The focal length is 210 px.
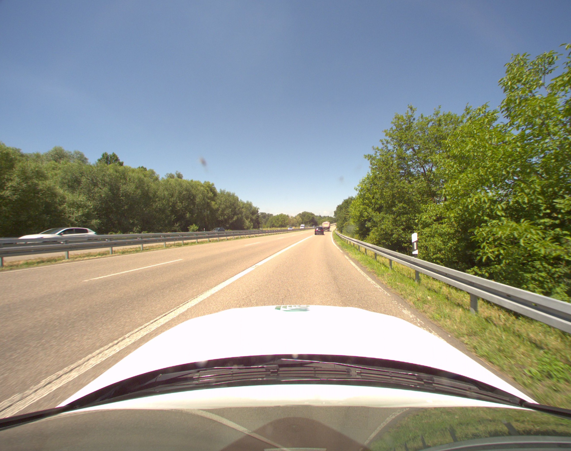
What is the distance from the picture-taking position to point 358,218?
20.0 meters

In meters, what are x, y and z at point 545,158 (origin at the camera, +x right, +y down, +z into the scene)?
(5.06, -1.28, 4.22)

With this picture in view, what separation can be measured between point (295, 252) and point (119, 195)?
3239 centimetres

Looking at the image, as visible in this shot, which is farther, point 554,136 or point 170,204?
point 170,204

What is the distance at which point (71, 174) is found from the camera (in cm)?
3074

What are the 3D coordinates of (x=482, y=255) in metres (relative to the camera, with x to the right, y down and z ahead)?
(4.05, 0.65, 4.47)

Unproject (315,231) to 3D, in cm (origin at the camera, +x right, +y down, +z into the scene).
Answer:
(534, 158, 4376)

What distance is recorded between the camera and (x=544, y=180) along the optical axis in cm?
429

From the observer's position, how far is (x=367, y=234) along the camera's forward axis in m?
19.2

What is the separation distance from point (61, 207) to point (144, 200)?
35.5ft

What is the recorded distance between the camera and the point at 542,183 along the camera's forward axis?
4772mm

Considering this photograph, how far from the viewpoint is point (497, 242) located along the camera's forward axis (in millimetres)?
4994

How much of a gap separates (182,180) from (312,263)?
5308 cm

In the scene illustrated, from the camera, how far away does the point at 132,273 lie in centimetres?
674

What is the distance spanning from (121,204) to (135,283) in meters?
33.8

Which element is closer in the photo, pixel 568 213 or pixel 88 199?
pixel 568 213

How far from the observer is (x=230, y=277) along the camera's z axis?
20.4 feet

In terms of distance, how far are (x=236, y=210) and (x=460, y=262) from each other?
200 feet

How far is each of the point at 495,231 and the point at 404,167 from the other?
8.21 meters

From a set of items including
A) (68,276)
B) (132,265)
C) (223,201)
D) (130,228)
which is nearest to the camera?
(68,276)

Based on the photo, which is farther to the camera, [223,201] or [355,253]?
[223,201]

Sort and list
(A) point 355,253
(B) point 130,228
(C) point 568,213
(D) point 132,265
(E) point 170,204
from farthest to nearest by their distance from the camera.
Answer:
(E) point 170,204
(B) point 130,228
(A) point 355,253
(D) point 132,265
(C) point 568,213

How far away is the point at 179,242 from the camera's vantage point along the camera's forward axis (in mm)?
18648
